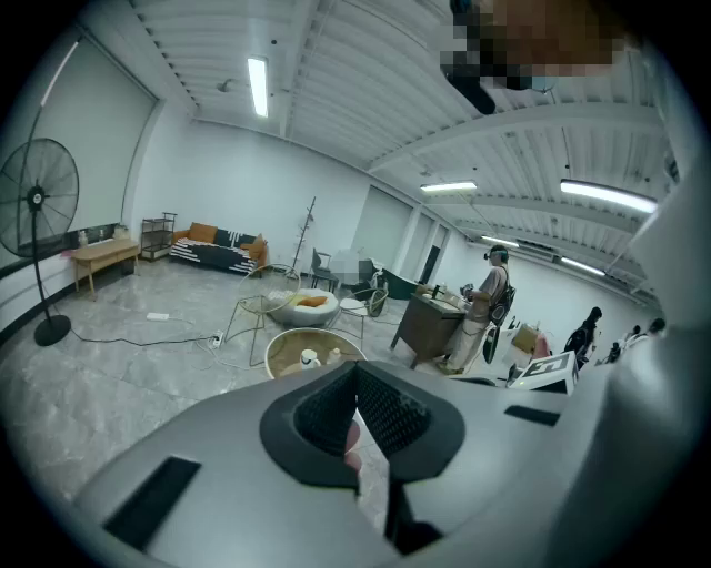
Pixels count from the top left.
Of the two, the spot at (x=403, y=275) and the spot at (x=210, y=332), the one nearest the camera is the spot at (x=210, y=332).
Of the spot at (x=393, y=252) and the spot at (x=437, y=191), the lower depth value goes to the spot at (x=437, y=191).
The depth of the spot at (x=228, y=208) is 2.63 m.
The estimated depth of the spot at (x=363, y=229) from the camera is 4.04 m.
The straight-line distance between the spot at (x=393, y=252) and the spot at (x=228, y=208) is 4.11 m.
